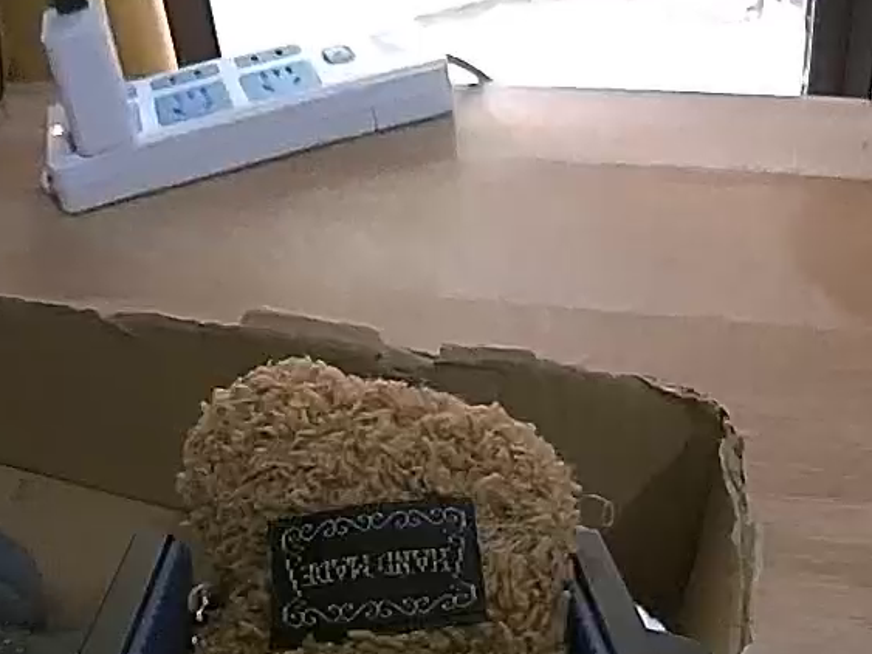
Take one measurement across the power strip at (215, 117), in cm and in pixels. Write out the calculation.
True size ≈ 18.6 cm
Opposite edges: (46, 162), (441, 57)
Size in pixels = √((441 - 46)² + (162 - 57)²) = 409 px
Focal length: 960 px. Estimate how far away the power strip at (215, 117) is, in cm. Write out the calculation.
Distance = focal length · true size / size in pixels = 960 · 18.6 / 409 = 43.7 cm
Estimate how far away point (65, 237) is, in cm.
40.6
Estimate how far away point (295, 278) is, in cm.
36.0
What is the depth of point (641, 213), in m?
0.359
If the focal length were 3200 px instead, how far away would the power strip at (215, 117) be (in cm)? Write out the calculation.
Distance = focal length · true size / size in pixels = 3200 · 18.6 / 409 = 145.5 cm
